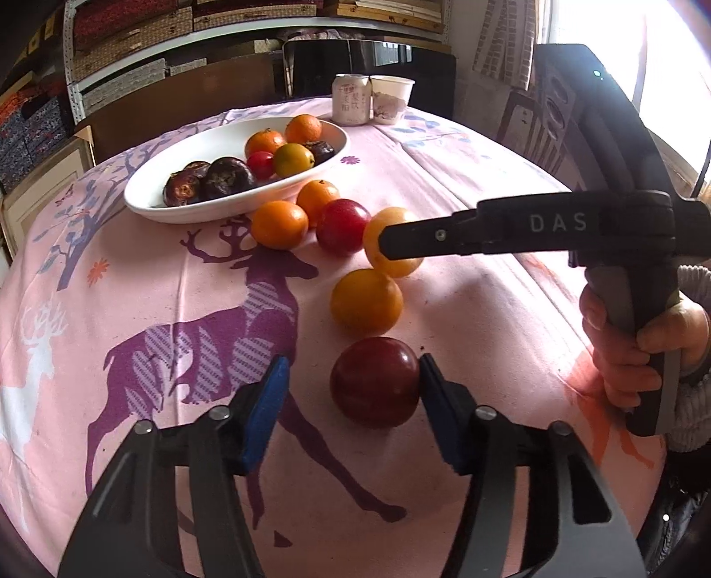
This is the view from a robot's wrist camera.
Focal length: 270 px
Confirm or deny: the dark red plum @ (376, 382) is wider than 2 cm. yes
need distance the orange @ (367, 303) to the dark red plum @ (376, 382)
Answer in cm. Straight line: 4.3 cm.
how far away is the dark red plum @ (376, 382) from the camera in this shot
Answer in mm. Approximately 102 mm.
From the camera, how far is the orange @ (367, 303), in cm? About 13.3 cm.
